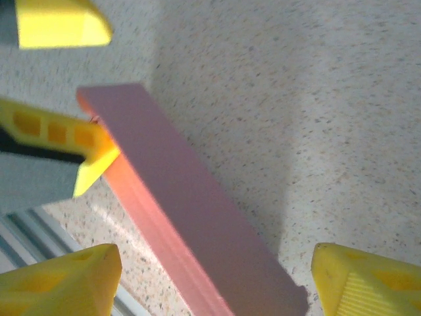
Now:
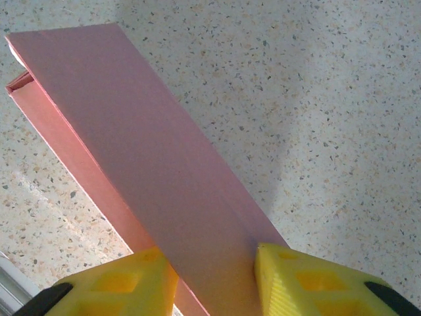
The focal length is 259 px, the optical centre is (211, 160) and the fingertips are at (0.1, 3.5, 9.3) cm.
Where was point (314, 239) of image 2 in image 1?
[319, 206]
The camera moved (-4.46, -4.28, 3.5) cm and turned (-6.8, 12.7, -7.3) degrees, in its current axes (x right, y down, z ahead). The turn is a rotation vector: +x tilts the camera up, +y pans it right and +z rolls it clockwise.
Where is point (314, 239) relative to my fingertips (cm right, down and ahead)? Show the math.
Same point in image 1: (319, 206)
Lens distortion: small
With the camera's turn undone = (319, 206) rotated by (6.8, -12.7, 7.3) degrees = (251, 182)
Parallax in x = 251 - 314 = -63 px
Pixels from centre = 251 - 211 = 40 px
Depth = (focal length * move right - pixels from centre * move ahead) / parallax = (259 * (-4.46) - 40 * 3.5) / (-63) = (-1155.14 - 140) / (-63) = -1295.14 / (-63) = 20.6 cm
Right of the camera: about 8.3 cm
Down from the camera: about 6.4 cm
From the fingertips = (right, down, depth) - fingertips = (8.3, 6.4, 20.6) - (0.1, 3.5, 9.3) = (8.2, 2.9, 11.3) cm
Between the fingers? no
